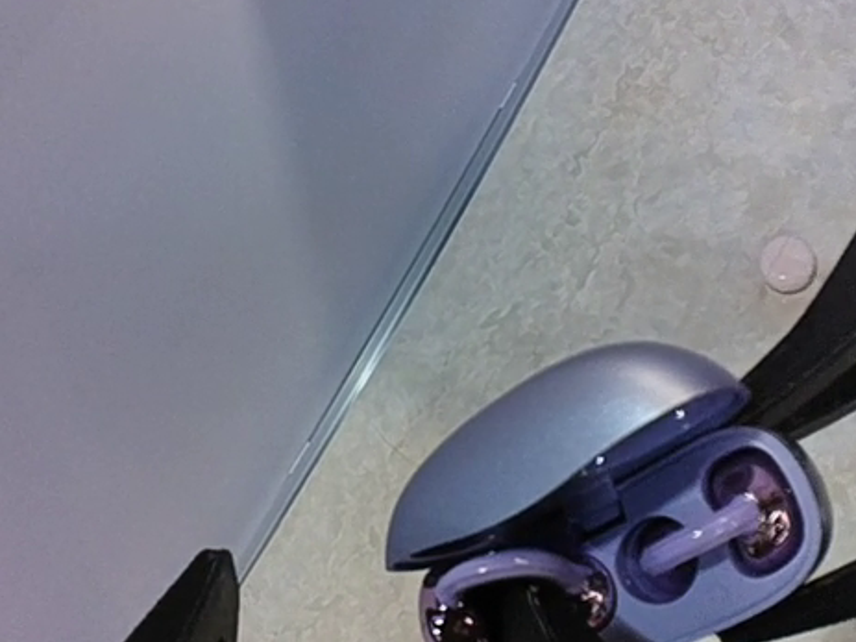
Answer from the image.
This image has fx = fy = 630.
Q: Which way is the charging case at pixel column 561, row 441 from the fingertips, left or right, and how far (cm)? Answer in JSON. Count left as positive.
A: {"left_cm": -2.6}
